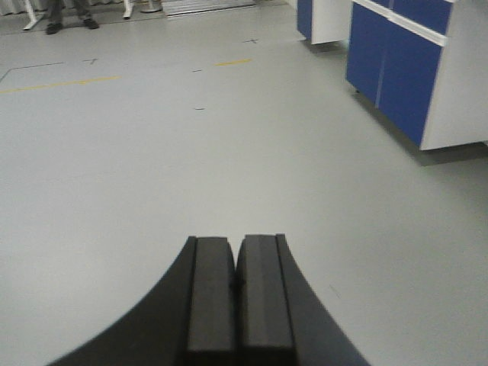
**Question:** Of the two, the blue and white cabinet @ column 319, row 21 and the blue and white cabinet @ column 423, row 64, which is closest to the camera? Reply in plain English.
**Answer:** The blue and white cabinet @ column 423, row 64 is the nearer one.

